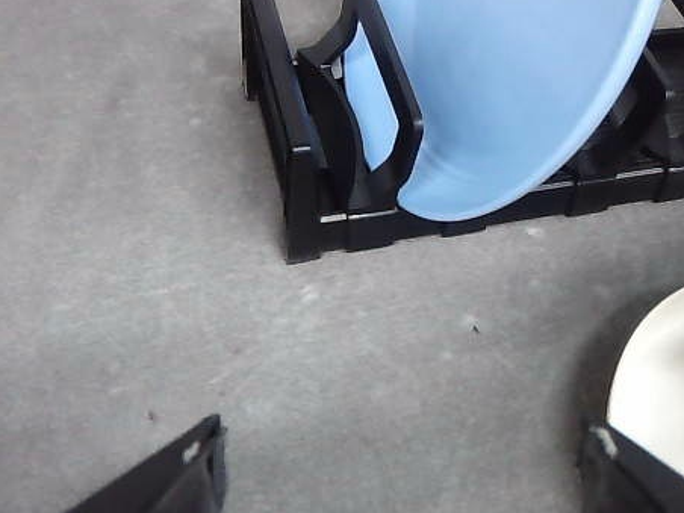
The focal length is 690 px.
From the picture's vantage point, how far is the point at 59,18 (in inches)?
16.10

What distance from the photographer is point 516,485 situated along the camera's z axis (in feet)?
0.929

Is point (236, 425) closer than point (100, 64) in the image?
Yes

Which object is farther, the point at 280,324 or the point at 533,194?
the point at 533,194

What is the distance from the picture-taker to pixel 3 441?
27.8 centimetres

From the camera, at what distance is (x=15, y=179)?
34.6 centimetres

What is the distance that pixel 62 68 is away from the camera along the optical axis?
1.273 feet

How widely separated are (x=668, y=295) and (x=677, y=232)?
0.145 ft

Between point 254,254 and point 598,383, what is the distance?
0.569 ft

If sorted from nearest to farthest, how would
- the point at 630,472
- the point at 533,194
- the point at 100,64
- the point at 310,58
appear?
the point at 630,472 < the point at 533,194 < the point at 310,58 < the point at 100,64

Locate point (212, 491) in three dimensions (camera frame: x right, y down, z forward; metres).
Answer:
(-0.021, 0.039, 0.115)

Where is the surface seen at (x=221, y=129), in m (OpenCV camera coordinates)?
(-0.064, -0.068, 0.376)

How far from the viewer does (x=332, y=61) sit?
14.36 inches

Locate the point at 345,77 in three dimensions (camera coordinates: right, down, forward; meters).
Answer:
(0.002, -0.094, 0.366)

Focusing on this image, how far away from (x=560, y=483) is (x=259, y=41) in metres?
0.231

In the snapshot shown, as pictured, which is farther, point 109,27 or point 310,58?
point 109,27

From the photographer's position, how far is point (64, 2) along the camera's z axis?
0.417m

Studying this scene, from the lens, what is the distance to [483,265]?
34.3cm

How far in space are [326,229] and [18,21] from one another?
22.2 centimetres

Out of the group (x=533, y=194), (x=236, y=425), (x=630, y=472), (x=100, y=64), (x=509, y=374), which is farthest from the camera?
(x=100, y=64)

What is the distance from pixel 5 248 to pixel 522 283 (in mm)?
242

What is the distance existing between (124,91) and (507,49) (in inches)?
8.10

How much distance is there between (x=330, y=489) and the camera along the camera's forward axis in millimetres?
277
